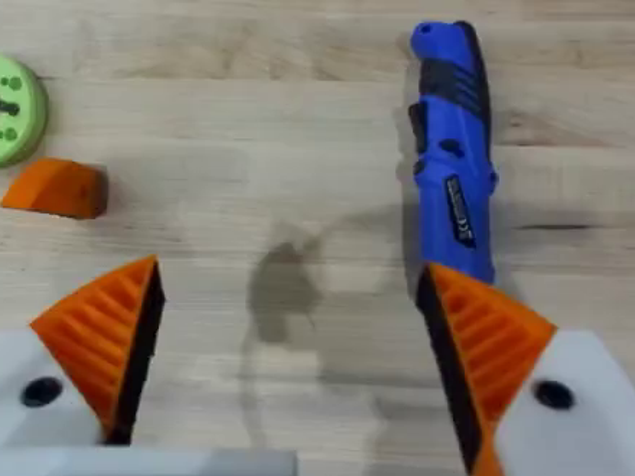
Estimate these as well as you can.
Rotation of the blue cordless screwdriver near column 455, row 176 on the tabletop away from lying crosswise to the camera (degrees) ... 87
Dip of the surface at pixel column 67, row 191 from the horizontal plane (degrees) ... 84
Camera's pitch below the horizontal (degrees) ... 88
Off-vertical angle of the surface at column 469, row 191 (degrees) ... 73
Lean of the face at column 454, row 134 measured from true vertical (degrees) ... 80
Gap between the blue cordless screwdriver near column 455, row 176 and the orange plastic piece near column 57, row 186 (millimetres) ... 225
